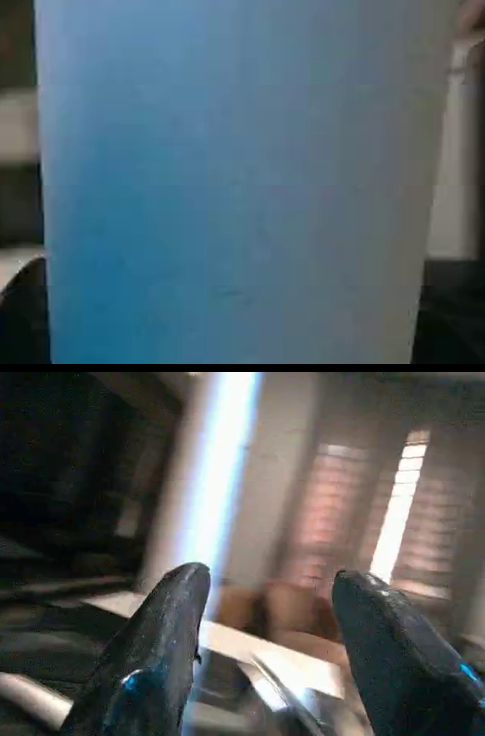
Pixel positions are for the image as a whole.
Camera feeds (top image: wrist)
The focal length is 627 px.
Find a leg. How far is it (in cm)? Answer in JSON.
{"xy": [245, 218], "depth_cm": 5.7}
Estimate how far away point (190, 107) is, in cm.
5.5
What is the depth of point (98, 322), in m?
0.07
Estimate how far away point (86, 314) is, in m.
0.07
